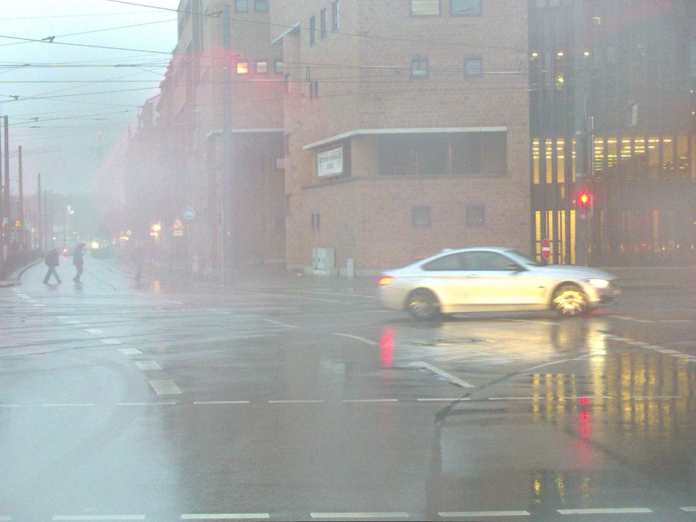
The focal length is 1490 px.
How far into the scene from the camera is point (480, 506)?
8.61m

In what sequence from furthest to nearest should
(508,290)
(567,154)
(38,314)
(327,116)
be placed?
1. (327,116)
2. (567,154)
3. (38,314)
4. (508,290)

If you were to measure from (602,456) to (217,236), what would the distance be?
228 ft

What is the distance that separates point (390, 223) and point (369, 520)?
58708 mm

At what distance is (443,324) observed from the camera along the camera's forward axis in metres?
28.4

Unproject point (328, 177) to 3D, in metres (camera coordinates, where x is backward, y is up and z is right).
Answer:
(-76.76, 4.29, -1.02)

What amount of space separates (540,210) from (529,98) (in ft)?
16.2

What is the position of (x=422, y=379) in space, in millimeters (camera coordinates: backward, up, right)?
(-28366, -2246, 1413)

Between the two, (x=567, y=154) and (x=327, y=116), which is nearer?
(x=567, y=154)

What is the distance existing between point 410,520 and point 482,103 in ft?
194

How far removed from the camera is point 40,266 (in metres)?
57.6

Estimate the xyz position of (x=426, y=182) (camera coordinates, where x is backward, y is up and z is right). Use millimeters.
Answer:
(-66611, 3469, 3499)

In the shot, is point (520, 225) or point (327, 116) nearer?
point (520, 225)

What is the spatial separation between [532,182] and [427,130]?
204 inches

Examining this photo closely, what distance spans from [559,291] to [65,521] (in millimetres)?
20519

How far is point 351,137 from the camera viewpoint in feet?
230

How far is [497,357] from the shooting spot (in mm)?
27974

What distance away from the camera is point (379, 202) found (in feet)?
219

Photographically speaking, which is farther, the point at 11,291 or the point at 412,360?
the point at 11,291

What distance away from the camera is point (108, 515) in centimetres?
814

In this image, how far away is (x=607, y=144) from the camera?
57.9 meters

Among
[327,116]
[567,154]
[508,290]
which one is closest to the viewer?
[508,290]

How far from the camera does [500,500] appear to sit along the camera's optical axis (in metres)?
8.60
